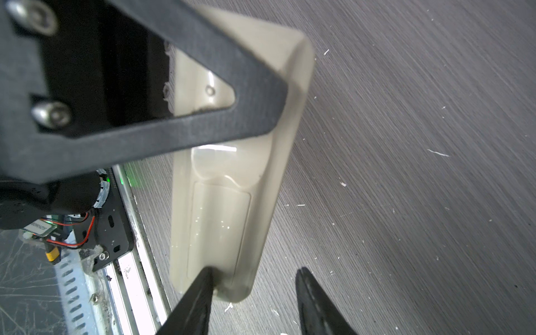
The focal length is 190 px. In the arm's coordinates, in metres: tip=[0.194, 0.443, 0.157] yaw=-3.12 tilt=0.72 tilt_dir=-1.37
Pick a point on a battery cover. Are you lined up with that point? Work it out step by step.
Battery cover: pixel (220, 232)
Spot straight below the gripper: (253, 276)
Error right in the picture ~ -0.011 m
Error up in the picture ~ 0.021 m
Picture right, in the arm's axes = (cos(yaw), sin(yaw)) = (cos(-3.12), sin(-3.12)) = (-1.000, -0.022)
Picture up, in the arm's axes = (-sin(yaw), cos(yaw)) = (0.022, -1.000)
Move = error right * picture right + error up * picture up = -0.011 * (-1.000, -0.022) + 0.021 * (0.022, -1.000) = (0.011, -0.021) m
New position = tip + move = (0.194, 0.443) + (0.011, -0.021) = (0.205, 0.422) m
Length of the move = sqrt(0.011**2 + (-0.021)**2) = 0.024 m
Lined up (within 0.02 m)? 0.024 >= 0.02, so no
